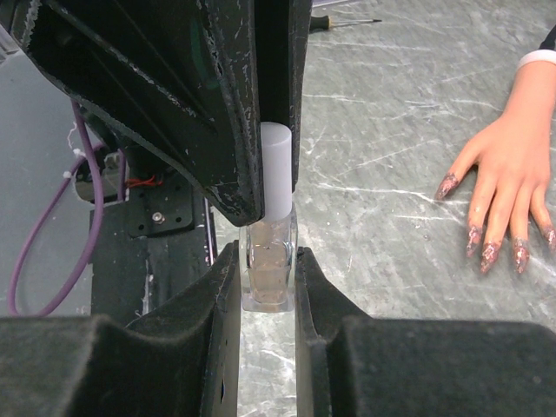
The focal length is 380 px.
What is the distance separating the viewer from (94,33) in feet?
0.311

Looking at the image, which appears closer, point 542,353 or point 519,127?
point 542,353

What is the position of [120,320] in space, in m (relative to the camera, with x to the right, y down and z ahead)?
(-0.148, 0.105, 0.357)

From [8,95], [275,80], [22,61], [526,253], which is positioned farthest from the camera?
[22,61]

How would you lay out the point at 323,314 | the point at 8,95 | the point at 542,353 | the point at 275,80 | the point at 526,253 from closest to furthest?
1. the point at 542,353
2. the point at 323,314
3. the point at 275,80
4. the point at 526,253
5. the point at 8,95

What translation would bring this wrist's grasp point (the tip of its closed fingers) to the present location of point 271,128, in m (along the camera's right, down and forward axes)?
(0.000, -0.042, -0.035)

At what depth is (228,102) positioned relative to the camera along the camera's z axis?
3.79 inches

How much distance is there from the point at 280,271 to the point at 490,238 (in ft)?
0.986

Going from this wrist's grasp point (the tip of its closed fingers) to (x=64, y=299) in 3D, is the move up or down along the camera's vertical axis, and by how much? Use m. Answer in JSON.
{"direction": "down", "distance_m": 0.072}

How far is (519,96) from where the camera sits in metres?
0.399

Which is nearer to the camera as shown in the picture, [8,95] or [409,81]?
[409,81]

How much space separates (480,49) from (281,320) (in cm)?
57.2

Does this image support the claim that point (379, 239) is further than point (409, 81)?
No

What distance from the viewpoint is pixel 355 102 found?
46.5cm

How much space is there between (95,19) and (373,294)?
316 millimetres

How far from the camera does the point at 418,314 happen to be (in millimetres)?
337

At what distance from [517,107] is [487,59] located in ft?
0.401

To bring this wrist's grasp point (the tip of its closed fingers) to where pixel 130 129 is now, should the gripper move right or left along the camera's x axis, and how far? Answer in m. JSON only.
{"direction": "left", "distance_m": 0.042}

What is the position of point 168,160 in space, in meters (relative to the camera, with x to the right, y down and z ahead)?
(-0.036, -0.016, 0.124)

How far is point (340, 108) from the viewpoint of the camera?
0.463 metres

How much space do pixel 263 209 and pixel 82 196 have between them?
1.234ft

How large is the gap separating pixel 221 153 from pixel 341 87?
40.6 centimetres

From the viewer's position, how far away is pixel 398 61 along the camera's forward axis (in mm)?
494

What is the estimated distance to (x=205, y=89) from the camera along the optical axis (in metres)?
0.099

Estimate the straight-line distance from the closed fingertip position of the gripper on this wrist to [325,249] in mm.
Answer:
234

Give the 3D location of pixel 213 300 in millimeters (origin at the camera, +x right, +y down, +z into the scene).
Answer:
(-15, 21, 89)

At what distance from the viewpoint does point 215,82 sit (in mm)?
94
